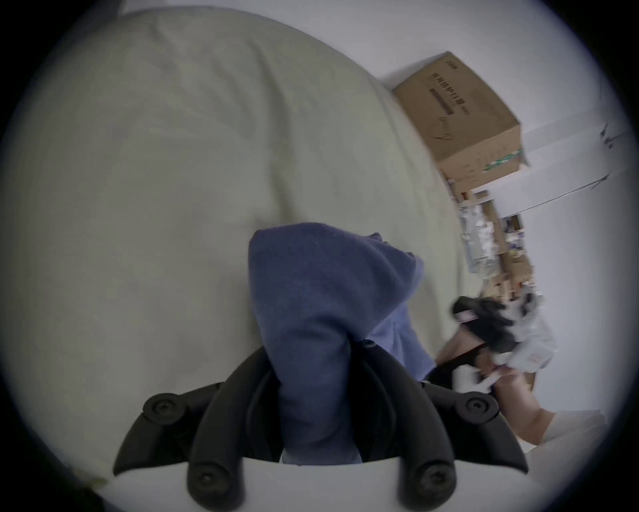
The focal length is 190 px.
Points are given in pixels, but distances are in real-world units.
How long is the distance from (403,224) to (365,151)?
0.442 ft

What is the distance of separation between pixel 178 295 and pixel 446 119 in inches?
43.47

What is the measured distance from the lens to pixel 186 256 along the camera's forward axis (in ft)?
0.35

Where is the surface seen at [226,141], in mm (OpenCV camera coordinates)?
(-84, -105, 138)

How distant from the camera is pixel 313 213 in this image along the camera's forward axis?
0.18 metres

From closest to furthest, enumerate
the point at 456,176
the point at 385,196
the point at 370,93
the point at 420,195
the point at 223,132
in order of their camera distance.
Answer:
the point at 223,132, the point at 385,196, the point at 420,195, the point at 370,93, the point at 456,176

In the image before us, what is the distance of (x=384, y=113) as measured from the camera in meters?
0.45

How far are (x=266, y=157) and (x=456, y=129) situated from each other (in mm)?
941

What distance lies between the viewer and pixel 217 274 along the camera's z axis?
11.7 cm

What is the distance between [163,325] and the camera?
8.7 centimetres

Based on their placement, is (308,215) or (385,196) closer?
(308,215)

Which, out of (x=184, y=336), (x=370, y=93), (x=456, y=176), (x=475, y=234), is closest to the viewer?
(x=184, y=336)

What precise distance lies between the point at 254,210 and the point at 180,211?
5.8 centimetres

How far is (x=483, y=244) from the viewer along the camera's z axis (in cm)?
69.1

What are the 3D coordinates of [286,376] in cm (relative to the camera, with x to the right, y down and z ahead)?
(-1.5, 5.3, 7.3)

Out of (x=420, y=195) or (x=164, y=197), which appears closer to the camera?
(x=164, y=197)

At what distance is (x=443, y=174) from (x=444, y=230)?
543 mm

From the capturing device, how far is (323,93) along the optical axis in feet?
0.87

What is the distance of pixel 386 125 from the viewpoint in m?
0.41

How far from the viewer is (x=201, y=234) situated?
0.377ft

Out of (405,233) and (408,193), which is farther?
(408,193)

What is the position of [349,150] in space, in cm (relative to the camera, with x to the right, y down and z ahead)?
(4.4, -15.5, 24.8)

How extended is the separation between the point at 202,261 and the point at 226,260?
0.02 meters
